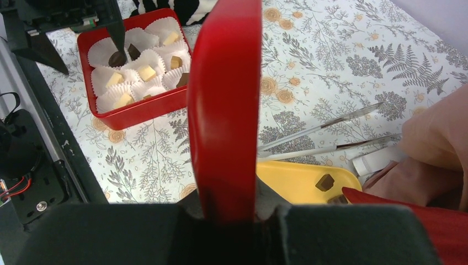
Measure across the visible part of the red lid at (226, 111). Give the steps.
Actual size ~ 1.7 cm
Opposite edges: (188, 110), (258, 113)
Size in the image = sqrt((258 - 188)**2 + (113 - 110)**2) = 70 px
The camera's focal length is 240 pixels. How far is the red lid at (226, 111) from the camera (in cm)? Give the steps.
Depth = focal length * actual size / size in the image = 240 * 1.7 / 70 = 5.8 cm
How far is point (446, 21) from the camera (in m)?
0.474
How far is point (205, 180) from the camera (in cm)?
6.2
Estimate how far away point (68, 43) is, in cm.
49.2
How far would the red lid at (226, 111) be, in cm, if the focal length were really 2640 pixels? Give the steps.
Depth = focal length * actual size / size in the image = 2640 * 1.7 / 70 = 64.1 cm
